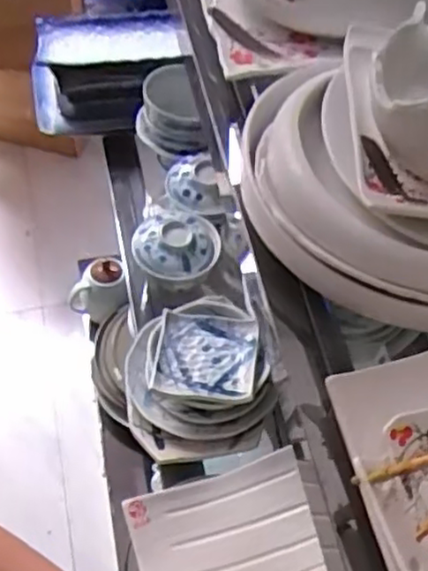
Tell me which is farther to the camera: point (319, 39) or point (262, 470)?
point (319, 39)

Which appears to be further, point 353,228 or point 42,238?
point 42,238

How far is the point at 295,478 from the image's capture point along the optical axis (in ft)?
2.180

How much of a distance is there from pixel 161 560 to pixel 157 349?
29.9cm

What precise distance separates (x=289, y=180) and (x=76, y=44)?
2.716 feet

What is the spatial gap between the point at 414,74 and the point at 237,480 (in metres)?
0.413

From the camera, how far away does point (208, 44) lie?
0.791 m

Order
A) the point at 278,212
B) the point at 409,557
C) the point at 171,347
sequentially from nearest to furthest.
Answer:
the point at 409,557 < the point at 278,212 < the point at 171,347

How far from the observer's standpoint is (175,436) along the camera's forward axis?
83.8 centimetres

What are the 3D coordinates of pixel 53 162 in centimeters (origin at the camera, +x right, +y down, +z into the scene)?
(-51.5, -38.0, 230.8)

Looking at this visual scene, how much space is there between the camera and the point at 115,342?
145.3 cm

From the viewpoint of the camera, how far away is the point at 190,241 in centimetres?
99.0

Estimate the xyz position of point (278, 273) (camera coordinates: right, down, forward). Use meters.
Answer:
(0.055, -0.008, 0.590)

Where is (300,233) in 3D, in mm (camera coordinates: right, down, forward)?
(68, -38, 547)

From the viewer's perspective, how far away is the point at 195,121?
3.539ft

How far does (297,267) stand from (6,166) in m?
1.965

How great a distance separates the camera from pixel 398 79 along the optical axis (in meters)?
0.654

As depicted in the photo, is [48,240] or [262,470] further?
[48,240]

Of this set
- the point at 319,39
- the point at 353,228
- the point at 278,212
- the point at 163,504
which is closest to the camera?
the point at 353,228

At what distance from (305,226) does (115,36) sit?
882mm

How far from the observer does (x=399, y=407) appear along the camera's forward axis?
18.68 inches

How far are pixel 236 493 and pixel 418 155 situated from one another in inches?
14.16

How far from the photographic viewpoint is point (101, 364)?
147.6 centimetres
